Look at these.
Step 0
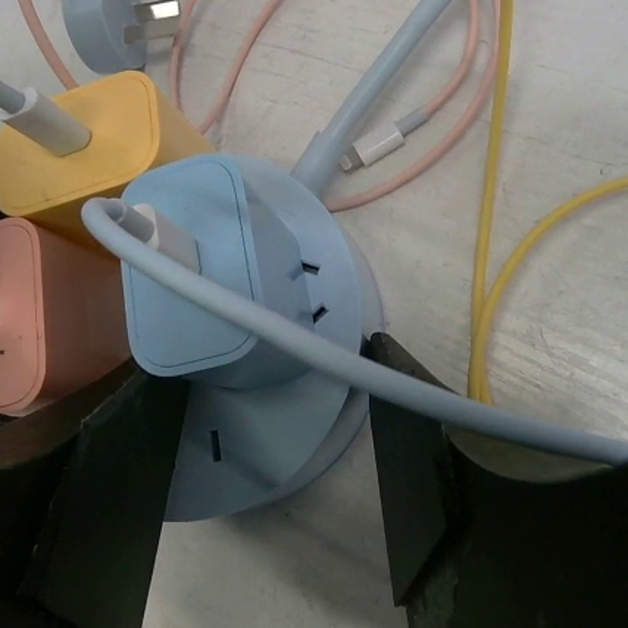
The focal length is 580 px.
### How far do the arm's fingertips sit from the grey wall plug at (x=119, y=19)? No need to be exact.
Around 14 cm

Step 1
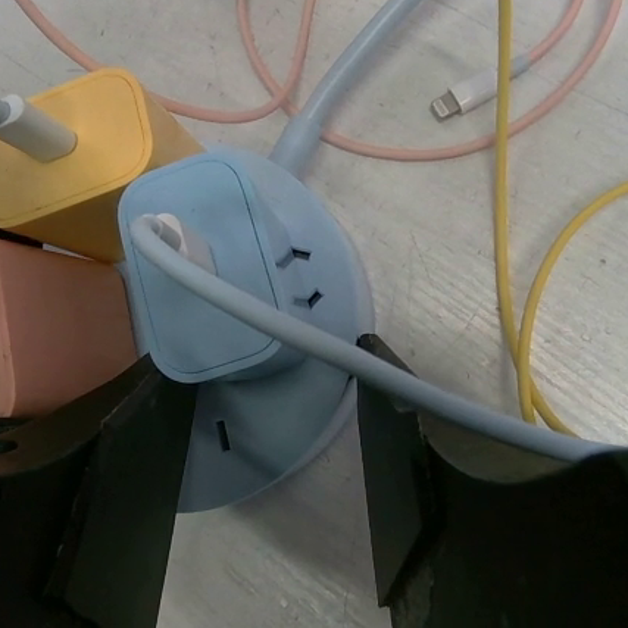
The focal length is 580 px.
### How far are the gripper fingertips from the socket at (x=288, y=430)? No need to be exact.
Around 2 cm

